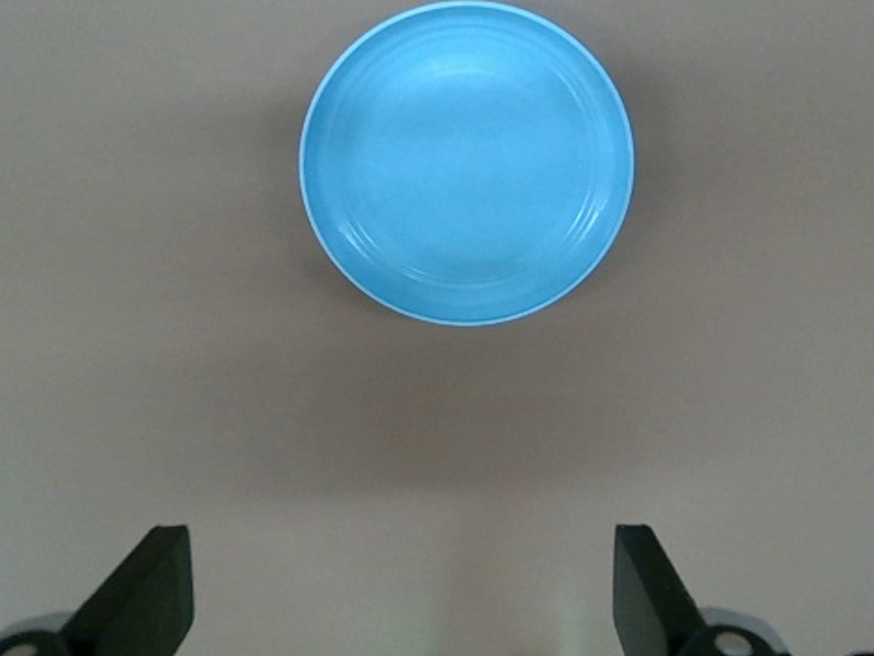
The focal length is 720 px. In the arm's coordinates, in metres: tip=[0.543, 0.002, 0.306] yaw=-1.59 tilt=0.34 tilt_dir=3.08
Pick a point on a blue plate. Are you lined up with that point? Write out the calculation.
Blue plate: pixel (467, 162)
Where the gripper would land: (437, 166)
Error right in the image ≈ 0.018 m
Error up in the image ≈ 0.002 m
Image right, in the arm's axes = (cos(yaw), sin(yaw)) = (cos(-1.59), sin(-1.59)) = (-0.019, -1.000)
Image up, in the arm's axes = (-sin(yaw), cos(yaw)) = (1.000, -0.019)
Move = error right × image right + error up × image up = 0.018 × (-0.019, -1.000) + 0.002 × (1.000, -0.019) = (0.002, -0.018) m
New position = tip + move = (0.543, 0.002) + (0.002, -0.018) = (0.545, -0.016) m
Distance to move = √(0.002² + (-0.018)²) = 0.018 m
Lined up (within 0.02 m)? 0.018 < 0.02, so yes
